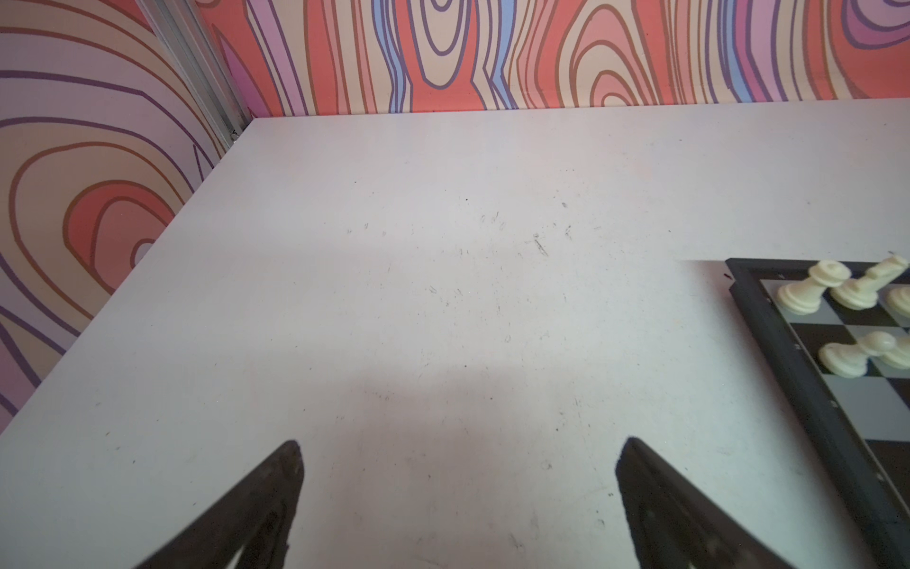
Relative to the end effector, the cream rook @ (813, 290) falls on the right.
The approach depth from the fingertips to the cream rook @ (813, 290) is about 8.0 cm.
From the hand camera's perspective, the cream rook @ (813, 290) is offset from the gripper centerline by 1.0 cm up.
